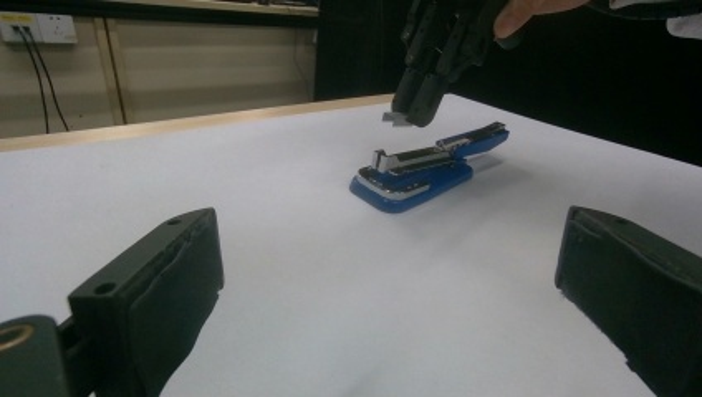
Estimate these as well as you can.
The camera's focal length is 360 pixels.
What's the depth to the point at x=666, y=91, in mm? 669 millimeters
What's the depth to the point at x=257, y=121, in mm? 444 millimeters
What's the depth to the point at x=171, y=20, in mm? 1396 millimeters
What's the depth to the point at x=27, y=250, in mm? 213 millimeters
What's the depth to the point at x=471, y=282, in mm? 233 millimeters
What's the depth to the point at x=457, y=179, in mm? 349 millimeters
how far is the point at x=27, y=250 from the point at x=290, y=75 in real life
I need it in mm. 1838 millimeters
